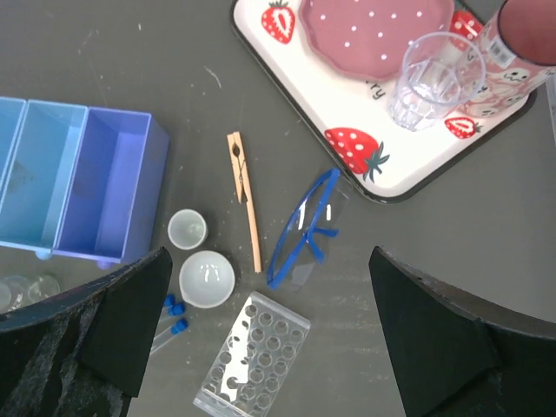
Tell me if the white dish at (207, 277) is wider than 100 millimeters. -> No
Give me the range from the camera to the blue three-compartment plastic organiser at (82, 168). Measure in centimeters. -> About 38 centimeters
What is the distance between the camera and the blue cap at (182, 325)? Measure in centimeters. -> About 40 centimeters
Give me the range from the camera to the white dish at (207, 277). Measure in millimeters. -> About 403 millimeters
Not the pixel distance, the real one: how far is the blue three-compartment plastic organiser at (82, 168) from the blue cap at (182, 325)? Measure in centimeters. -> About 21 centimeters
